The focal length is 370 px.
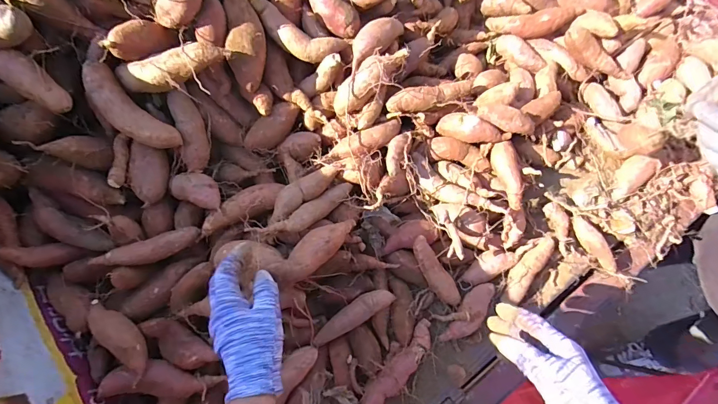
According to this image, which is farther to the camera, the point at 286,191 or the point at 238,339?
the point at 286,191

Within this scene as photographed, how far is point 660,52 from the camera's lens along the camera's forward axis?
0.675 m

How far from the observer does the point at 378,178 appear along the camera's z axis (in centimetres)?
56.1

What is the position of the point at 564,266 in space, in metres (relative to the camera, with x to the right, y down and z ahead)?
(0.324, 0.101, 0.588)

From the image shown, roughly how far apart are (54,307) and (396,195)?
0.510 meters

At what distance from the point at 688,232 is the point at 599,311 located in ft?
2.809

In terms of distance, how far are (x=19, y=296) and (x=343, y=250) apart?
0.435m

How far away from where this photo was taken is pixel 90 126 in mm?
549

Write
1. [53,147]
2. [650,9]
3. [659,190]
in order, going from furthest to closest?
[650,9] → [659,190] → [53,147]

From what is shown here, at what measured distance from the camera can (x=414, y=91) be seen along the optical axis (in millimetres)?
579

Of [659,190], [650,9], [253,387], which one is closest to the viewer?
[253,387]

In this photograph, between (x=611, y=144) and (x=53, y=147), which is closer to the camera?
(x=53, y=147)

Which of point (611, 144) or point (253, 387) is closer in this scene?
point (253, 387)

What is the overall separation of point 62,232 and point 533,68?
0.805 meters

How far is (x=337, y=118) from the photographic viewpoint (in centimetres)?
60.4

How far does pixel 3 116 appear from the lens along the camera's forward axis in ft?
1.648

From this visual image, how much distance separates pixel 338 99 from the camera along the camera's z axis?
1.940 feet

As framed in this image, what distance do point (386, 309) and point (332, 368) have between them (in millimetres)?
113

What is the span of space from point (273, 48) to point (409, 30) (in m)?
0.243

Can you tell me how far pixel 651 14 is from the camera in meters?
0.722

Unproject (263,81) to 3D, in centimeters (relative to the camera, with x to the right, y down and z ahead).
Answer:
(-15.0, -18.8, 58.1)

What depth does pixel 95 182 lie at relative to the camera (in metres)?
0.526

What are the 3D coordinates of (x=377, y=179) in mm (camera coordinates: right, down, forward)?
(27, -35, 559)
